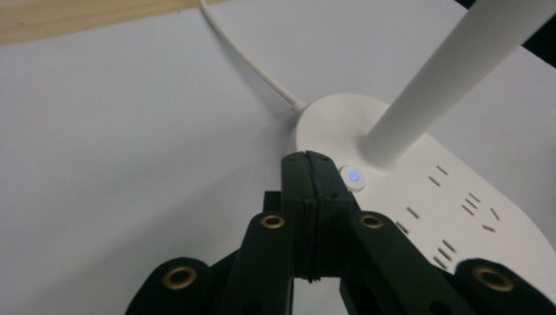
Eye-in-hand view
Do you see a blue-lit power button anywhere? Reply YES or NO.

YES

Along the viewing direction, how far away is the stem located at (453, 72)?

113 mm, roughly.

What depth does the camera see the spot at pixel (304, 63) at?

The spot at pixel (304, 63) sits about 253 mm away.

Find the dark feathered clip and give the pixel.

This photo doesn't show any dark feathered clip.

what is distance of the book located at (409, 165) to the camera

I don't see the book anywhere in the frame.

